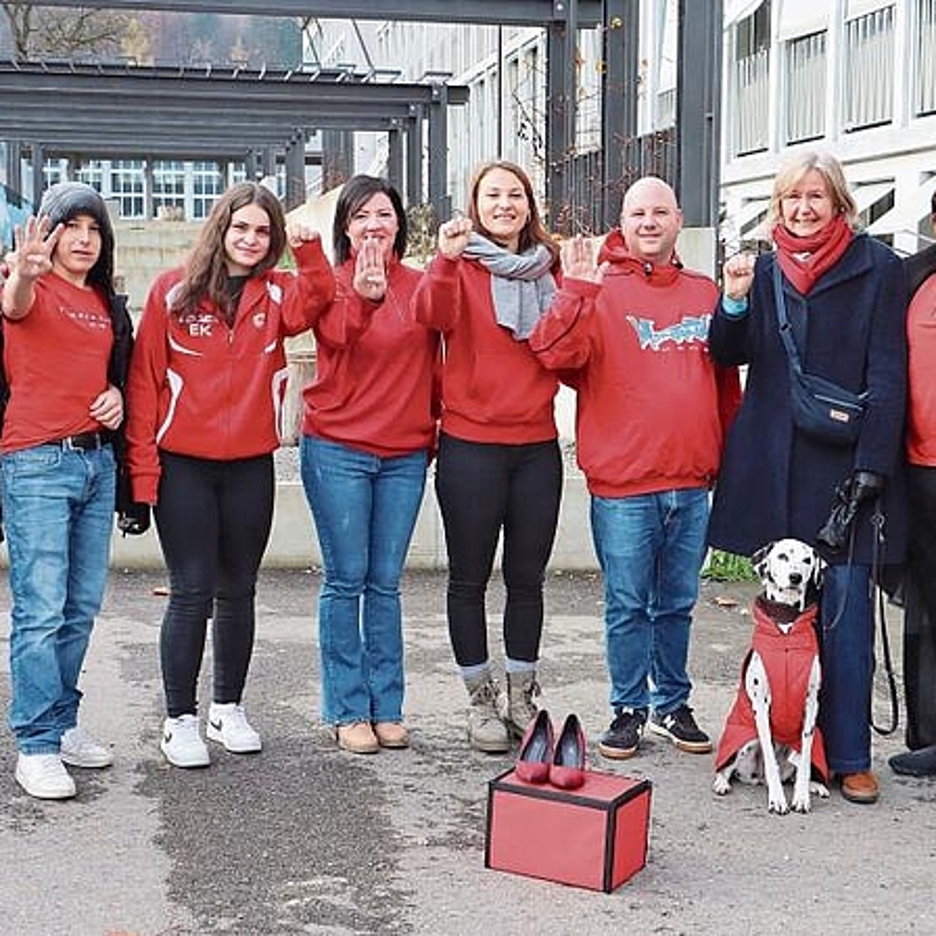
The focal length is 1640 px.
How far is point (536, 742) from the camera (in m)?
4.891
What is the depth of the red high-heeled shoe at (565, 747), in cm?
489.5
